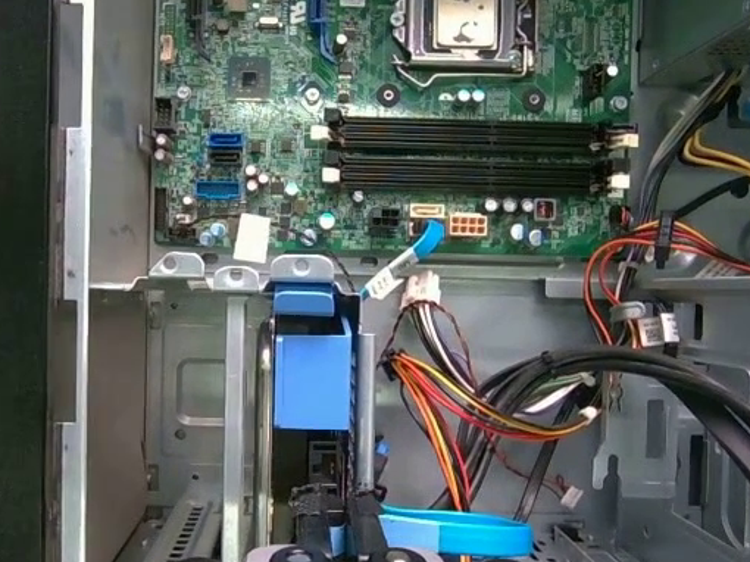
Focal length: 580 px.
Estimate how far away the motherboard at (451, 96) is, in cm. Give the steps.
True span ~ 24.8 cm
Edges: (156, 96), (630, 96)
Span in the image = 630 - 156 = 474 px
Distance from the camera = focal length * true span / span in the image = 580 * 24.8 / 474 = 30.3 cm
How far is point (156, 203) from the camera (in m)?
0.303
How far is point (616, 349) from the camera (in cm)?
24.6
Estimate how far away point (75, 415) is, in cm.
15.4
